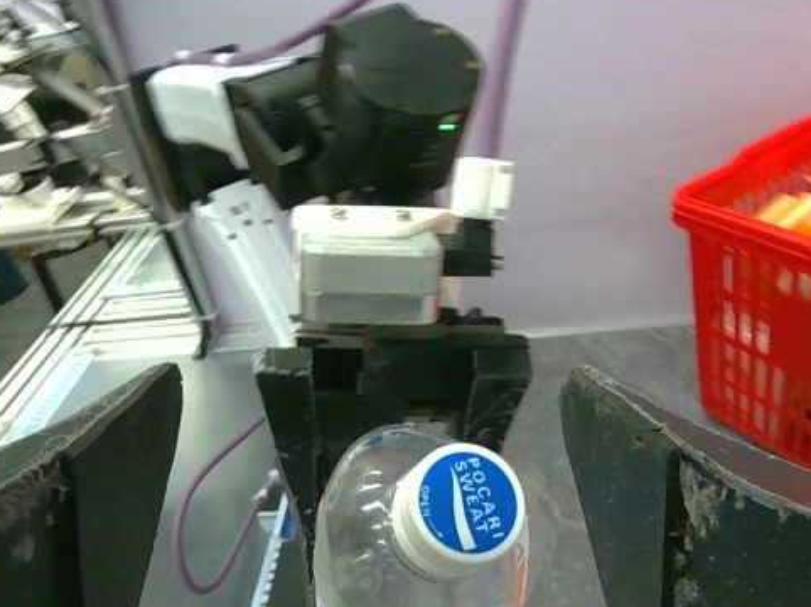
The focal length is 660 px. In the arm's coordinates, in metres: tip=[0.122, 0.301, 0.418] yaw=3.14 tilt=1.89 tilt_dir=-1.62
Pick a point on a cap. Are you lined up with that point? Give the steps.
Cap: at (461, 506)
Where the gripper would land if it went straight down: (394, 492)
Offset right in the picture ≈ 0.016 m
Offset up in the picture ≈ -0.008 m
Picture right, in the arm's axes = (cos(yaw), sin(yaw)) = (cos(3.14), sin(3.14)) = (-1.000, 0.002)
Picture up, in the arm's axes = (-sin(yaw), cos(yaw)) = (-0.002, -1.000)
Move = offset right × picture right + offset up × picture up = 0.016 × (-1.000, 0.002) + (-0.008) × (-0.002, -1.000) = (-0.016, 0.008) m
Target = tip + move = (0.122, 0.301) + (-0.016, 0.008) = (0.106, 0.309) m
Distance to move = √((-0.016)² + 0.008²) = 0.018 m
Lined up (within 0.02 m)? 0.018 < 0.02, so yes
